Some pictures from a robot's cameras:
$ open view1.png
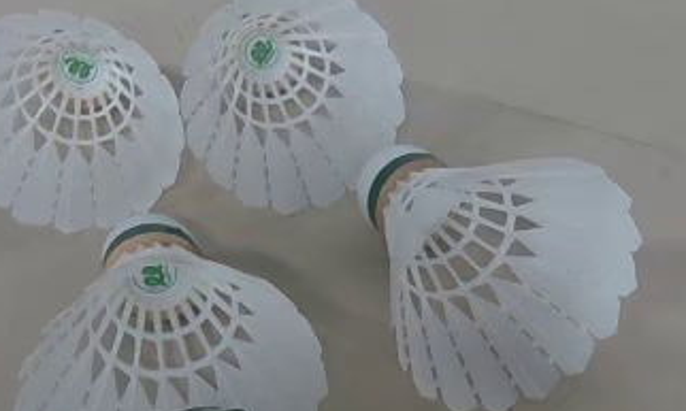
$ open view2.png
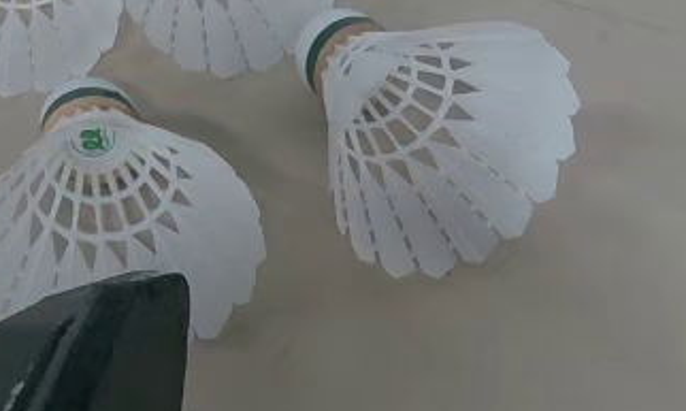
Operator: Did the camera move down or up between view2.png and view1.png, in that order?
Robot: up
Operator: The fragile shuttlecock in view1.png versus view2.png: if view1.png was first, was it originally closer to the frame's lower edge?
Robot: yes
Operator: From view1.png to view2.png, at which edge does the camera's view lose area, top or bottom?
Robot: top
